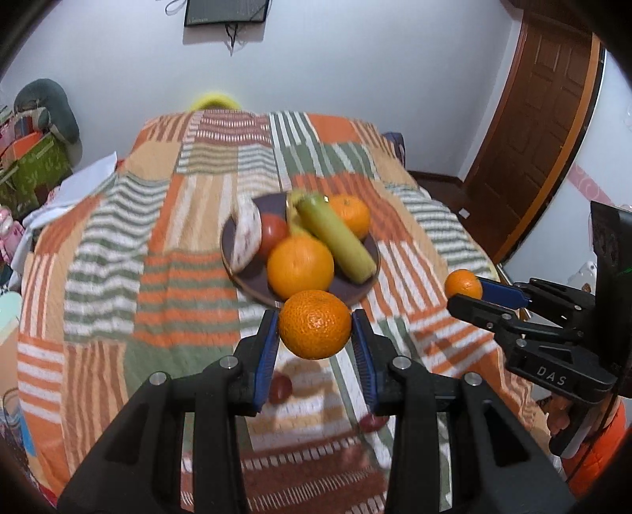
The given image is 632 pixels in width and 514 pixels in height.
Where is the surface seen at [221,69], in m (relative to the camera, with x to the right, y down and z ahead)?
(-0.487, -0.939, 0.896)

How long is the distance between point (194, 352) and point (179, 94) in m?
1.320

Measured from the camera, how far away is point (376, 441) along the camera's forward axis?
0.154m

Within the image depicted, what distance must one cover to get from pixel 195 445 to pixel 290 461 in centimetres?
14.4

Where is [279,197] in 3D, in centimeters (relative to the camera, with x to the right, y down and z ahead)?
(-5.3, -8.0, 33.4)

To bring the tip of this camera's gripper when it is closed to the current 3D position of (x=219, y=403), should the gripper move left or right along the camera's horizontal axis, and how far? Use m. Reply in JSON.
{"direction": "left", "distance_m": 0.028}

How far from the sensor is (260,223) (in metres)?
0.236

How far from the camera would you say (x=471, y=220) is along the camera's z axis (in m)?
1.618

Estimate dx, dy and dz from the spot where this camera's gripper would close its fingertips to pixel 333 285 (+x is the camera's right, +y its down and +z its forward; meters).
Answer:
(0.019, -0.001, 0.139)

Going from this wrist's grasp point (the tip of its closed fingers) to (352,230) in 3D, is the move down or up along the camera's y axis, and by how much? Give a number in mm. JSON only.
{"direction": "up", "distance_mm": 64}

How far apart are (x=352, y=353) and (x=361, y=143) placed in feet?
1.597

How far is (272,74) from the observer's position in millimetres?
1004

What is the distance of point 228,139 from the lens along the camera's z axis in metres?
0.460

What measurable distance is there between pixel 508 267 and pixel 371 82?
4.428 feet

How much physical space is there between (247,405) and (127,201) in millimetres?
354

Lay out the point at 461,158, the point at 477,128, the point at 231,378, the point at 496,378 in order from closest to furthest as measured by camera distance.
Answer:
the point at 231,378
the point at 496,378
the point at 477,128
the point at 461,158

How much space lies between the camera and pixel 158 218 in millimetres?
275

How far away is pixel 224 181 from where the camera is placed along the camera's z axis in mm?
374

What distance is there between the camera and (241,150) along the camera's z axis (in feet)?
1.453

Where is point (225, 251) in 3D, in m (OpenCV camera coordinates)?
(-0.098, -0.004, 0.249)

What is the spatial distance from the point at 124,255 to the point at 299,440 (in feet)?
0.899

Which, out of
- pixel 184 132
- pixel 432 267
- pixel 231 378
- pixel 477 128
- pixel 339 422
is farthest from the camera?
pixel 477 128

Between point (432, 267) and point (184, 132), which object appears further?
point (184, 132)

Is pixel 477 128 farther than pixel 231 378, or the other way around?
pixel 477 128

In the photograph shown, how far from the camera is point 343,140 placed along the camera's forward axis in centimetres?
52.4

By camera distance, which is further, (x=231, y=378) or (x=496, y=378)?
(x=496, y=378)

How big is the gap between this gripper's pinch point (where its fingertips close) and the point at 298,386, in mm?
97
